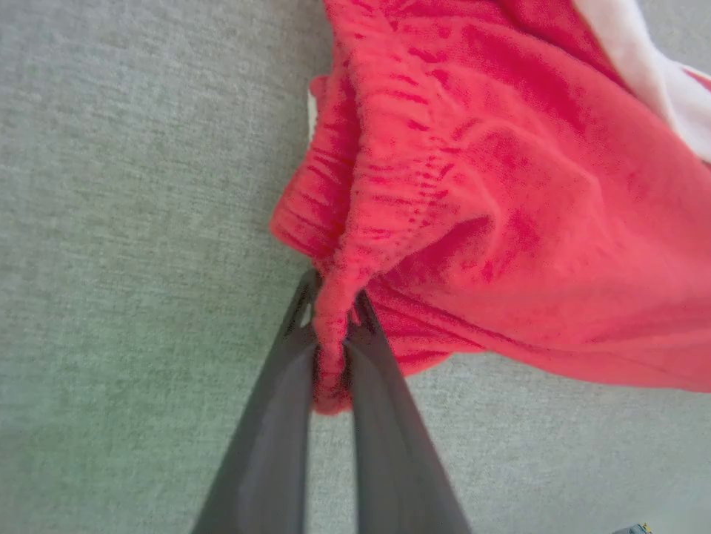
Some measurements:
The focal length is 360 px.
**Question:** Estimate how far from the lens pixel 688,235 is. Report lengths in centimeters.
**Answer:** 14.2

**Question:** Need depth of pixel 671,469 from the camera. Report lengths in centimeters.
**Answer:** 20.9

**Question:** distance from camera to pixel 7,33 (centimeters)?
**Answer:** 6.9

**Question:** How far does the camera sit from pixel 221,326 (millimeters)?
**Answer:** 98

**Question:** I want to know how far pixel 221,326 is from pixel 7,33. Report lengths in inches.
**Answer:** 3.4

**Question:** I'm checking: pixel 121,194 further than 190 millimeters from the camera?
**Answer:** No

